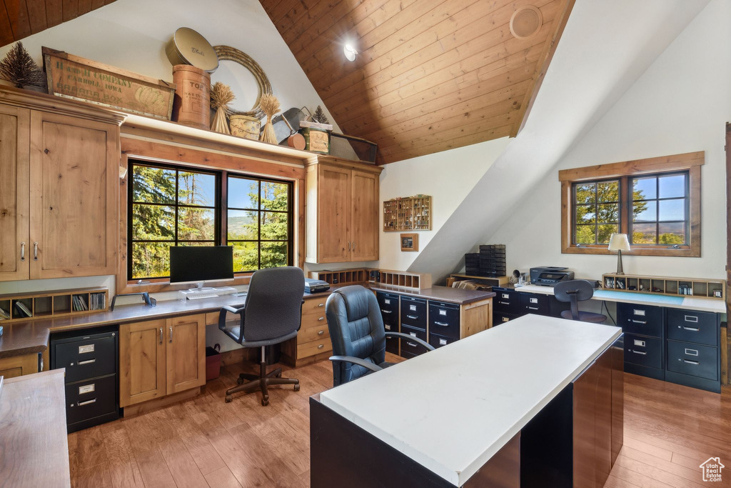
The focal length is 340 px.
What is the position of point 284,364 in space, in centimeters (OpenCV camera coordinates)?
(-90, 134, 375)

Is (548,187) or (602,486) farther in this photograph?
(548,187)

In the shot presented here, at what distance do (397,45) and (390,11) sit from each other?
28cm

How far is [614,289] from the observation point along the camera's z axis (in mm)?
3938

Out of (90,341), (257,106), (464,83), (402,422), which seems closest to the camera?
(402,422)

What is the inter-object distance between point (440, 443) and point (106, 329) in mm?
2626

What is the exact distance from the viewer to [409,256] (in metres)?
4.23

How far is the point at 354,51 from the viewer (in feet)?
11.5

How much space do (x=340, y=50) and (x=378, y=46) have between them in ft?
1.74

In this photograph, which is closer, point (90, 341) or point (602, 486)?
point (602, 486)

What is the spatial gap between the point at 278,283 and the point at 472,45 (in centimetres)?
258

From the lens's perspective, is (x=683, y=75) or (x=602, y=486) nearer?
(x=602, y=486)

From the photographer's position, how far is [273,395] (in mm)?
3025

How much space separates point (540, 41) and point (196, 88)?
289 centimetres

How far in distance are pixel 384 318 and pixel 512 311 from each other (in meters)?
1.63

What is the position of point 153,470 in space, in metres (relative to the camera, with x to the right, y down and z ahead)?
(-1.29, 1.37, 2.05)

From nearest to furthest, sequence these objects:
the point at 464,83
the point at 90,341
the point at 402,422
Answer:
the point at 402,422 → the point at 90,341 → the point at 464,83

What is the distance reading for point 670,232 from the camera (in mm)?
3760

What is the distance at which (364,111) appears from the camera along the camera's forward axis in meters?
4.06

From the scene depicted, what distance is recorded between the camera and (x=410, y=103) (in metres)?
3.60

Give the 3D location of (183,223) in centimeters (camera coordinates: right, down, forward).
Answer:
(-186, -21, 347)

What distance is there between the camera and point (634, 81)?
3.84m

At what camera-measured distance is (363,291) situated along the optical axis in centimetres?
230
